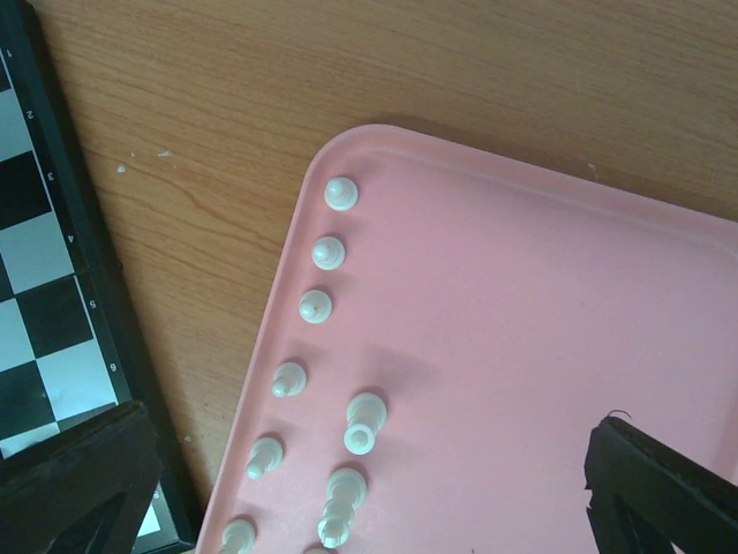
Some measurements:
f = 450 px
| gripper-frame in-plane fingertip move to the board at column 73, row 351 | Left by 14.5 centimeters; down by 5.4 centimeters. |
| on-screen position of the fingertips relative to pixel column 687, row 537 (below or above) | Above. |
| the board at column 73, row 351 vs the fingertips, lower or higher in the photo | Higher. |
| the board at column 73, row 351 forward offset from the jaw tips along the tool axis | 10.4 centimeters. |
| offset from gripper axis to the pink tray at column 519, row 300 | Right by 6.7 centimeters; down by 3.0 centimeters. |
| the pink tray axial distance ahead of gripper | 11.6 centimeters. |
